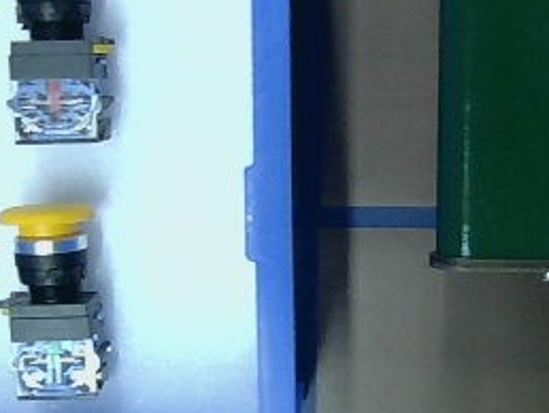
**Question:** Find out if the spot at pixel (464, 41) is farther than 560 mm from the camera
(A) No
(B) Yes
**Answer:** (A)

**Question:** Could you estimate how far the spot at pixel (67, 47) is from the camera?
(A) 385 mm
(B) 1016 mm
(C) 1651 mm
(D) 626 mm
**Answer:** (A)

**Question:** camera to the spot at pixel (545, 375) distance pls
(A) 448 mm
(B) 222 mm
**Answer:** (A)

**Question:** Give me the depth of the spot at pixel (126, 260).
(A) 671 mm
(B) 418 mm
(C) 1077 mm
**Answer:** (B)

